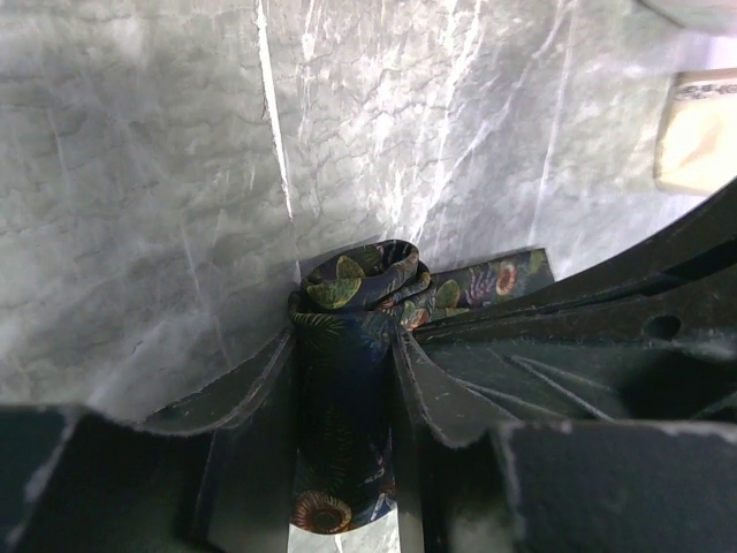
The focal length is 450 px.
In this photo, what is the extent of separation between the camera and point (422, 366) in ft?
0.34

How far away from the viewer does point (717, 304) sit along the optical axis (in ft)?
0.37

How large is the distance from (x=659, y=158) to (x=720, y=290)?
15.37 inches

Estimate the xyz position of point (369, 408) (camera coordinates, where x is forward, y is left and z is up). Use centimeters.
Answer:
(12.5, -0.1, -3.6)

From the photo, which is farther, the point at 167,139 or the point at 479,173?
the point at 479,173

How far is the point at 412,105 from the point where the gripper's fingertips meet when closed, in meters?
0.10

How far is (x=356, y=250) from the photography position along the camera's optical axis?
0.522 ft

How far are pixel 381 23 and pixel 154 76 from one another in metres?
0.09

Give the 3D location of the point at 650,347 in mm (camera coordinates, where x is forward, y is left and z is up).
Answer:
(121, -77, -18)

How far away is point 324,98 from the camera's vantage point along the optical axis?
0.15m

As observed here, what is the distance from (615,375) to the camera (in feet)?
0.46

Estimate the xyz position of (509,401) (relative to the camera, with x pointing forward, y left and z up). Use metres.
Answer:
(0.159, -0.050, -0.043)

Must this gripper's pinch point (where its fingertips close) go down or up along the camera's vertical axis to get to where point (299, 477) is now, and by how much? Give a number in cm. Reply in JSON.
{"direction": "down", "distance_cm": 3.9}

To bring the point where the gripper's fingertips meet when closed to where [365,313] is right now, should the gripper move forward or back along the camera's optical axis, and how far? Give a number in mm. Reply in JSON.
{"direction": "back", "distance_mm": 27}

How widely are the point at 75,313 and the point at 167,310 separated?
0.074ft

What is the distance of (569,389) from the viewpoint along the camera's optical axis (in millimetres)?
145

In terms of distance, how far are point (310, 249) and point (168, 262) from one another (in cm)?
4.9

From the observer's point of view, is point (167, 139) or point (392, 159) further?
point (392, 159)

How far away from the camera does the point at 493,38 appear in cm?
20.9

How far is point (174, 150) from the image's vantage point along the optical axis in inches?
4.70

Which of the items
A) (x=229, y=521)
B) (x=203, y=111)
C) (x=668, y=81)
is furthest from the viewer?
(x=668, y=81)

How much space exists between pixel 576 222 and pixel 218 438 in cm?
32.1

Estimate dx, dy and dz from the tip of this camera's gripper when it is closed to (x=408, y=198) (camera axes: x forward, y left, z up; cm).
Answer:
(3.9, -2.3, 5.1)

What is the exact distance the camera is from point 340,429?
125 millimetres

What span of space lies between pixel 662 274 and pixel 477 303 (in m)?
0.11

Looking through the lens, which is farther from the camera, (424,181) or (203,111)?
(424,181)

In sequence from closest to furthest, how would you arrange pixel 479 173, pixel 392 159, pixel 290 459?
pixel 290 459 → pixel 392 159 → pixel 479 173
